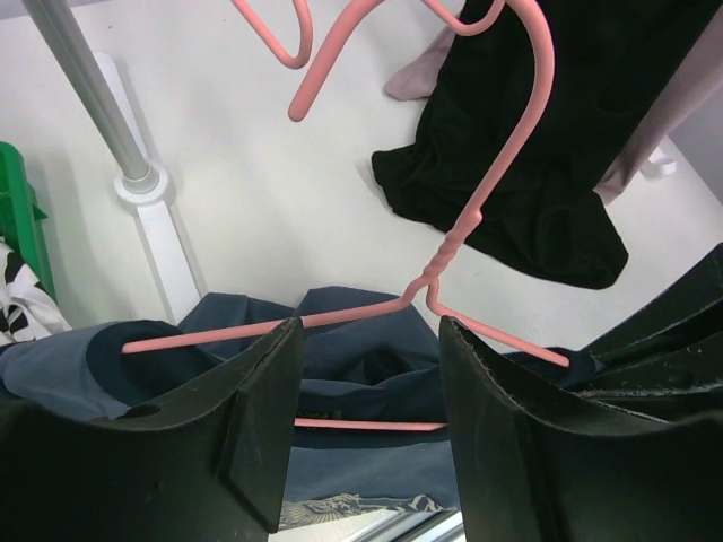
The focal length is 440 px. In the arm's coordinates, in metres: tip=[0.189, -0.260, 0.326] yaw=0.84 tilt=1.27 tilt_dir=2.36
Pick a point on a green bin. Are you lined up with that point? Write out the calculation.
Green bin: pixel (20, 217)
Spot straight below the gripper: (338, 380)
Error right in the picture: about -0.280 m
Error up in the picture: about 0.156 m
Picture right, in the arm's axes = (cos(yaw), sin(yaw)) = (cos(0.84), sin(0.84)) = (0.667, 0.745)
Picture up, in the arm's axes = (-sin(yaw), cos(yaw)) = (-0.745, 0.667)
Move = error right * picture right + error up * picture up = -0.280 * (0.667, 0.745) + 0.156 * (-0.745, 0.667) = (-0.303, -0.105) m
Target = tip + move = (0.189, -0.260) + (-0.303, -0.105) = (-0.114, -0.365) m
Length of the move = sqrt((-0.303)^2 + (-0.105)^2) = 0.321 m
Lined up (within 0.02 m)? 0.321 >= 0.02, so no
